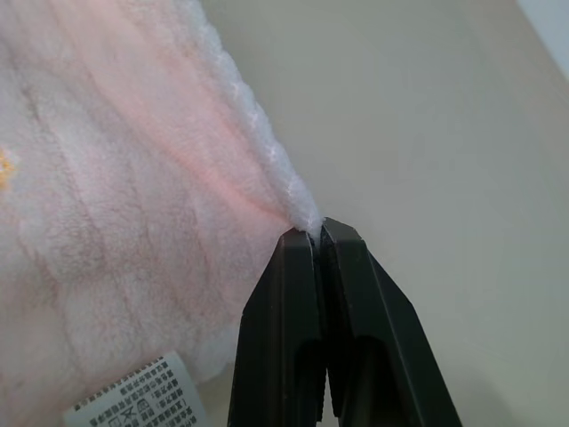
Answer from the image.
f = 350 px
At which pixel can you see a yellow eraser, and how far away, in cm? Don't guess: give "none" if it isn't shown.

none

